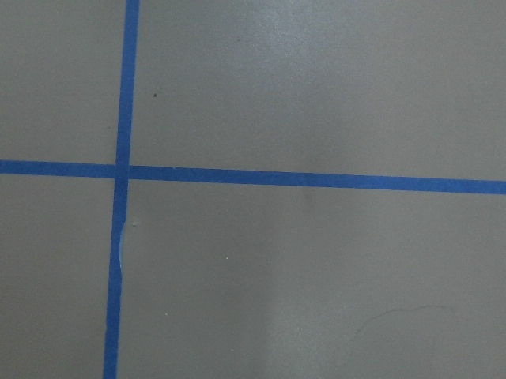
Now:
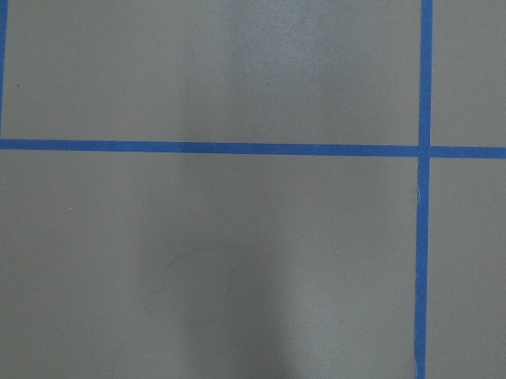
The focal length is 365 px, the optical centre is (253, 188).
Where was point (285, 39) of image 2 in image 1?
[495, 53]
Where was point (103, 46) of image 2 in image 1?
[268, 49]
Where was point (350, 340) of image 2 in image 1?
out of view
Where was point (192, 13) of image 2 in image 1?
[383, 14]
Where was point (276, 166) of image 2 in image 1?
[485, 207]
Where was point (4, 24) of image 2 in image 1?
[132, 12]
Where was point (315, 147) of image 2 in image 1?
out of view
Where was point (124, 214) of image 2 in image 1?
[296, 265]
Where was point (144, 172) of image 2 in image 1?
[322, 212]
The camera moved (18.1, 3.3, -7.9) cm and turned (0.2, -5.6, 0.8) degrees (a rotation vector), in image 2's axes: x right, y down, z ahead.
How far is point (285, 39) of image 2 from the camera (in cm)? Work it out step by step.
Match in image 1: (495, 53)
Lens distortion: small
Without the rotation = (495, 53) rotated by (-0.2, 5.6, -0.8) degrees = (548, 41)
Shift in x = 548 - 285 = 263 px
Pixels from centre = 548 - 253 = 295 px
Depth = (focal length * move right - pixels from centre * move ahead) / shift = (365 * 18.1 - 295 * (-7.9)) / 263 = (6606.5 - (-2330.5)) / 263 = 8937 / 263 = 34.0 cm
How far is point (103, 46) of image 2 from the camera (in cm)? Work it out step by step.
Match in image 1: (268, 49)
Lens distortion: small
Without the rotation = (268, 49) rotated by (-0.2, 5.6, -0.8) degrees = (302, 49)
Shift in x = 302 - 103 = 199 px
Pixels from centre = 302 - 253 = 49 px
Depth = (focal length * move right - pixels from centre * move ahead) / shift = (365 * 18.1 - 49 * (-7.9)) / 199 = (6606.5 - (-387.1)) / 199 = 6993.6 / 199 = 35.1 cm
